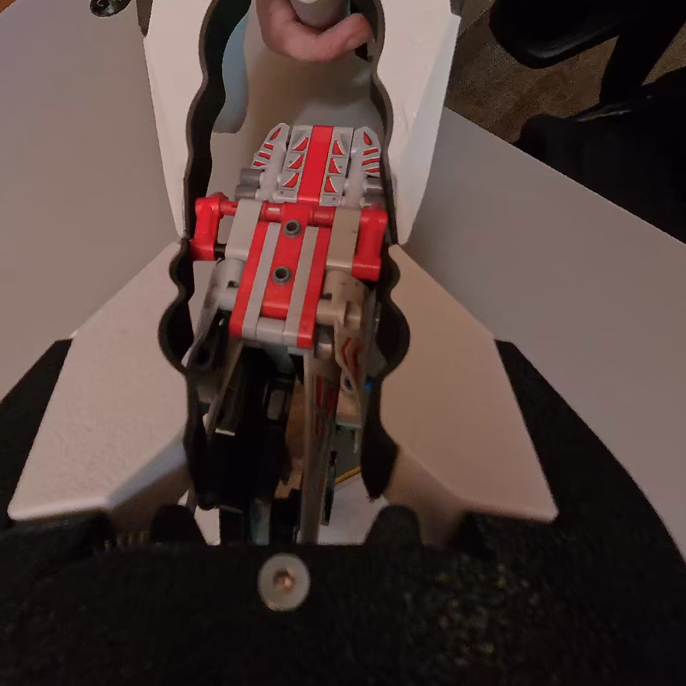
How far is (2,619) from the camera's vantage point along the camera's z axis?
0.048 m

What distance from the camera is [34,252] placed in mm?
232

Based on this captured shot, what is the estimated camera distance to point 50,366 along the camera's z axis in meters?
0.079

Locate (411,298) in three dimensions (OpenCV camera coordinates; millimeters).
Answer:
(16, -12, 108)

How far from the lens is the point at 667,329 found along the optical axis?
206 millimetres

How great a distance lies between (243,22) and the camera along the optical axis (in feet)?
0.467

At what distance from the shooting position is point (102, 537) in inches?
2.39

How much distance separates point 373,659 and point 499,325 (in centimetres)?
18.0

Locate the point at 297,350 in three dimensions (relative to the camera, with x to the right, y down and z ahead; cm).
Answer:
(-1.4, 0.1, 12.4)

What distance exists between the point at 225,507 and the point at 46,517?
3.08 inches

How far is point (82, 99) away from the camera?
25.5 centimetres

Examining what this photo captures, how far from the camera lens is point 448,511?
0.228ft

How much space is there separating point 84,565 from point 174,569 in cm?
1.1

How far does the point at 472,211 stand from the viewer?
223mm

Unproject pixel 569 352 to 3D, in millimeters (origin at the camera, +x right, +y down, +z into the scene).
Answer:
(98, 2, 206)
